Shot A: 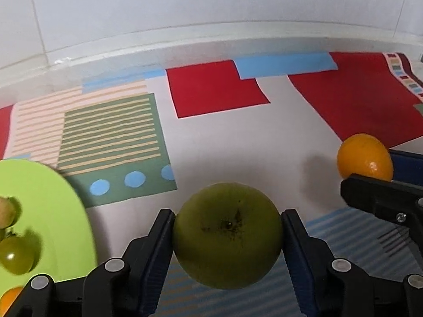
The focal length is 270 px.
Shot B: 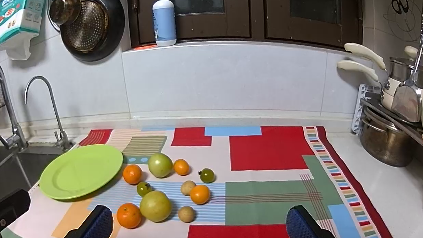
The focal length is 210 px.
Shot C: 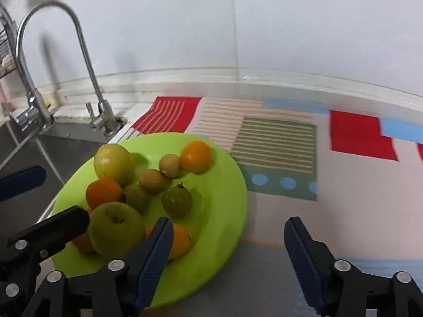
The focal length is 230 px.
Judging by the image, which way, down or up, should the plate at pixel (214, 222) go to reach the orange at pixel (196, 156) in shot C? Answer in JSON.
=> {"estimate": "up"}
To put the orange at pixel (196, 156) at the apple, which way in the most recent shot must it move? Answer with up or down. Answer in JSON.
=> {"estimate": "down"}
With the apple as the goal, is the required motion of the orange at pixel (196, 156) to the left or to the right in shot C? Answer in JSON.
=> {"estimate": "left"}
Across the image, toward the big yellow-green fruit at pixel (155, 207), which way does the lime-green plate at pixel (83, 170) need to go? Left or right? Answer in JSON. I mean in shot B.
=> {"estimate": "right"}
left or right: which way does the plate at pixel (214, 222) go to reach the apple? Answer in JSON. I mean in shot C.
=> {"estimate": "left"}
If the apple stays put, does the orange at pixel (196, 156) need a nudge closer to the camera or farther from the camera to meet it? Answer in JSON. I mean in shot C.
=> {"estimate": "closer"}
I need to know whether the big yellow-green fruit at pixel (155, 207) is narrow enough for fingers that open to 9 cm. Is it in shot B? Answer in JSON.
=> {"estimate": true}
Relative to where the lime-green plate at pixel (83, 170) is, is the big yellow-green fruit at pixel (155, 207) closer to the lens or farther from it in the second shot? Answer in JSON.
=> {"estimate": "closer"}
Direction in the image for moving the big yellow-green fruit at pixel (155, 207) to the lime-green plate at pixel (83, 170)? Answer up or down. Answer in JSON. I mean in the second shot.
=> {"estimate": "up"}
